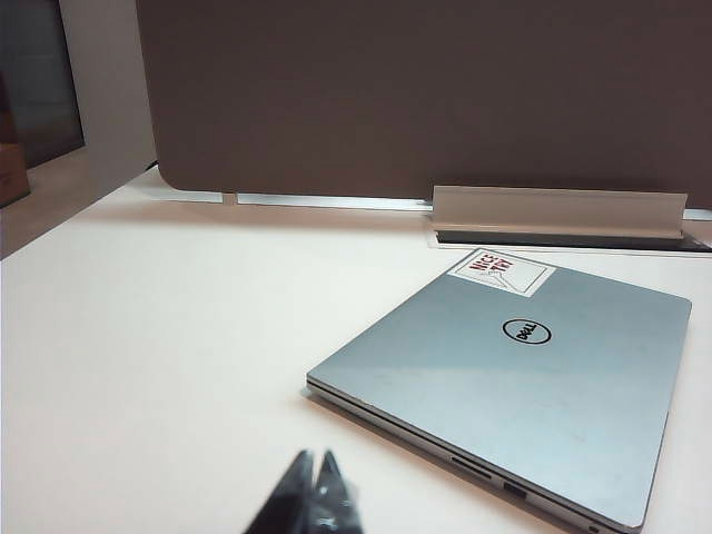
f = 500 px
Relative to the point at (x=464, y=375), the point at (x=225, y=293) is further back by 152 millimetres.
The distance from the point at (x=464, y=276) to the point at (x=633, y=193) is 391 millimetres.
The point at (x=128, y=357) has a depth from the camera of 424 millimetres.
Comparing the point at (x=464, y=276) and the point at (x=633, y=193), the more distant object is the point at (x=633, y=193).
